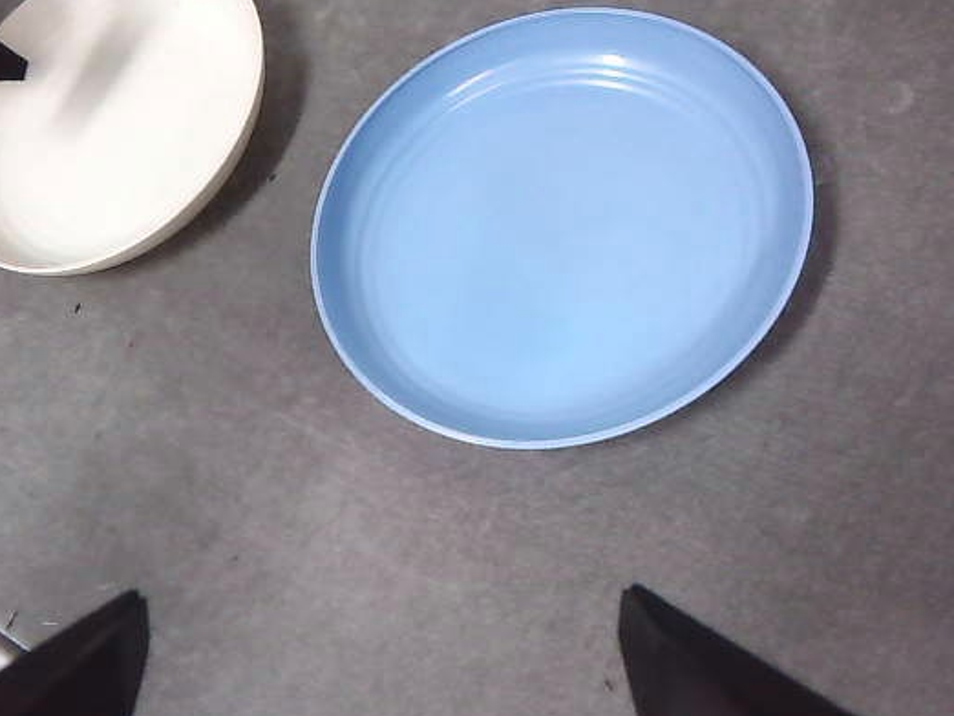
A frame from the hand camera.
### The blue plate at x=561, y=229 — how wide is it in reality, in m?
0.197

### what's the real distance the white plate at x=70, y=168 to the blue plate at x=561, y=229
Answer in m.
0.273

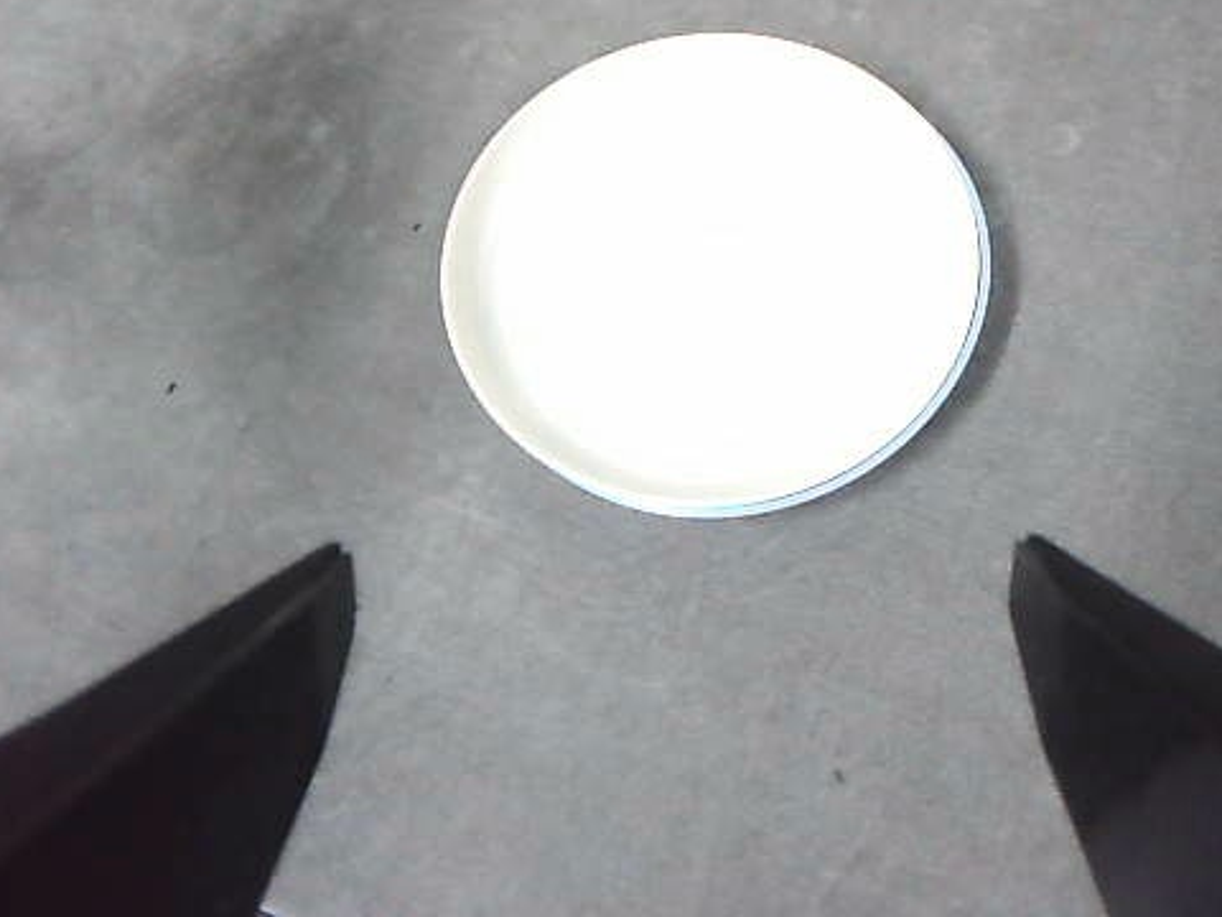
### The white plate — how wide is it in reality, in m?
0.200

